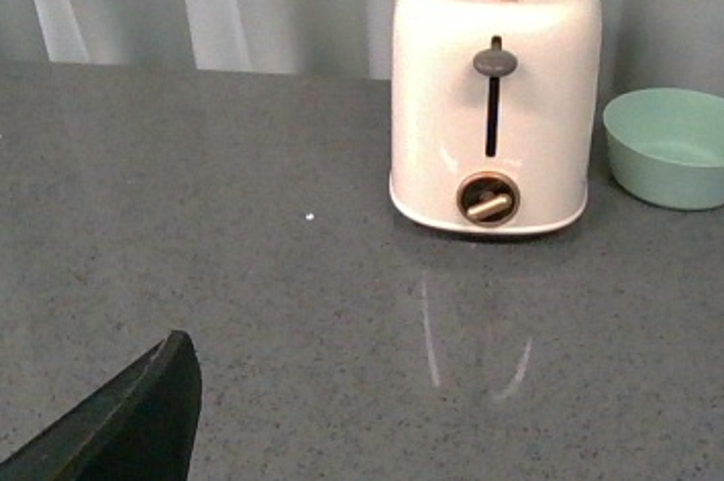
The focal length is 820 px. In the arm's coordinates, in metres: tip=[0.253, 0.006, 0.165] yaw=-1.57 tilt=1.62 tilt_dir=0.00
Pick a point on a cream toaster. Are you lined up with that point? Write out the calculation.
Cream toaster: at (496, 56)
Spot straight below the gripper: below the image
Gap right in the image ≈ 0.024 m
Gap up in the image ≈ 0.356 m
Image right, in the arm's axes = (cos(yaw), sin(yaw)) = (cos(-1.57), sin(-1.57)) = (0.001, -1.000)
Image up, in the arm's axes = (-sin(yaw), cos(yaw)) = (1.000, 0.001)
Move = gap right × image right + gap up × image up = 0.024 × (0.001, -1.000) + 0.356 × (1.000, 0.001) = (0.356, -0.024) m
New position = tip + move = (0.253, 0.006) + (0.356, -0.024) = (0.609, -0.018) m
Distance to move = √(0.356² + (-0.024)²) = 0.357 m
Lined up (within 0.02 m)? 0.357 ≥ 0.02, so no
